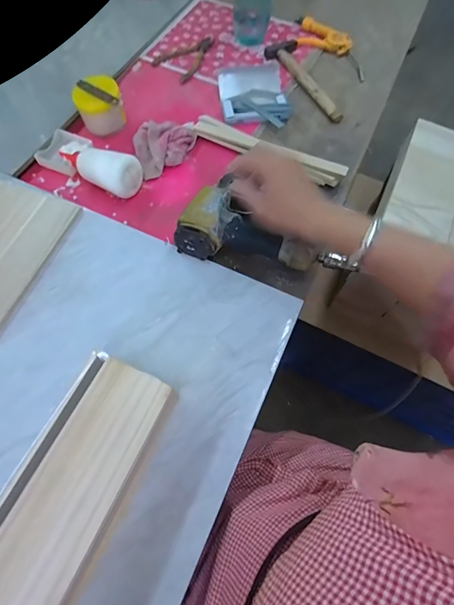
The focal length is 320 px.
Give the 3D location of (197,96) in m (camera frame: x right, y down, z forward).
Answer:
(-0.059, -0.412, 0.643)

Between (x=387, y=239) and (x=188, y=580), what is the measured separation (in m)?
0.404

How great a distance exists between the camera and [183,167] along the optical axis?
22.35 inches

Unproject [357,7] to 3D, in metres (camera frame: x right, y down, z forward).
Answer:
(0.330, -0.745, 0.812)

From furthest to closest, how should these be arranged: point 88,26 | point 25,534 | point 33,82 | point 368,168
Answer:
point 368,168 > point 88,26 > point 33,82 > point 25,534

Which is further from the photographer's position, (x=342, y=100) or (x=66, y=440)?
(x=342, y=100)

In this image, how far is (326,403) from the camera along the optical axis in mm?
1162

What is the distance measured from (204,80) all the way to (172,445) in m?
0.683

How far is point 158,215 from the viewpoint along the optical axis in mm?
524

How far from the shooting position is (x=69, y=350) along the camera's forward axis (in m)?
0.410

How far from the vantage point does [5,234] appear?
0.485 metres

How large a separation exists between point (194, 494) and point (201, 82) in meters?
0.726

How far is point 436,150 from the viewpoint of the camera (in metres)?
0.554

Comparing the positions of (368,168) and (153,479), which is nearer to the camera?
(153,479)

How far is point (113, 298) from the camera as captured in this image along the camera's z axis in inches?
17.17

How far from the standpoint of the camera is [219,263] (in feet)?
1.584

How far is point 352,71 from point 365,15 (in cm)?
24.8

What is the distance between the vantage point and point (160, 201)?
53.9cm

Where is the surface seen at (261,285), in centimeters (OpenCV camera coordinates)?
(4.9, -2.4, 45.8)

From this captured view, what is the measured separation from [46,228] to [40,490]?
0.347 m

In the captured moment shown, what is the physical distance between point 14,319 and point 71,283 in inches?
3.28

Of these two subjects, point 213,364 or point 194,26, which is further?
point 194,26

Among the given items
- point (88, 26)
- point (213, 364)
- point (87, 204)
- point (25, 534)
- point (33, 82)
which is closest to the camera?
point (25, 534)
